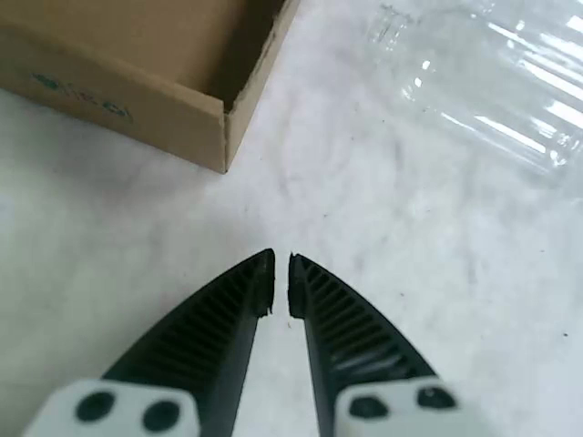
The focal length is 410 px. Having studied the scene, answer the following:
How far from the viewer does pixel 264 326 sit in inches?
6.56

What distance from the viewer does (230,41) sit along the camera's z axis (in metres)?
0.20

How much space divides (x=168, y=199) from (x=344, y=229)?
3.06 inches

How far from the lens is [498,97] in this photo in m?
0.22

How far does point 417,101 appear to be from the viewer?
21.0 cm

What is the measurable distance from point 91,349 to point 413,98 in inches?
7.20

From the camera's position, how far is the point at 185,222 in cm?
17.3

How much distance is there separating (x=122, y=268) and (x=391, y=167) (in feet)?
0.42

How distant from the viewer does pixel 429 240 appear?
7.42 inches

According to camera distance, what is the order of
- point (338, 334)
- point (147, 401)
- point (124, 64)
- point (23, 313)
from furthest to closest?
point (23, 313)
point (124, 64)
point (338, 334)
point (147, 401)

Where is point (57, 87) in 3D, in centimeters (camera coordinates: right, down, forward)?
(-8.8, -4.8, 15.0)

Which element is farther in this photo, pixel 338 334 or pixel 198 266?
pixel 198 266

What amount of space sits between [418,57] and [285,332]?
15.7 centimetres

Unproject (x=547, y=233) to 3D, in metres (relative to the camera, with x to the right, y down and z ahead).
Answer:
(0.119, 0.007, 0.200)

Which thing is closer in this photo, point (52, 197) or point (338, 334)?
point (338, 334)

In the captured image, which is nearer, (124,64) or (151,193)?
(124,64)

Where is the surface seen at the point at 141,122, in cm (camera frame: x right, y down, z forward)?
(-5.9, -3.6, 15.5)

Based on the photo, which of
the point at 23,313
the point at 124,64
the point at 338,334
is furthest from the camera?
the point at 23,313

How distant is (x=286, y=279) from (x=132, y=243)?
6.5 cm

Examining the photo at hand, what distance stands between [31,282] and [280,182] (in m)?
0.11

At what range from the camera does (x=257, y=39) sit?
206mm

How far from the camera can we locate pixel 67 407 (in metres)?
0.07

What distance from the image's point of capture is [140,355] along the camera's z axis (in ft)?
0.30
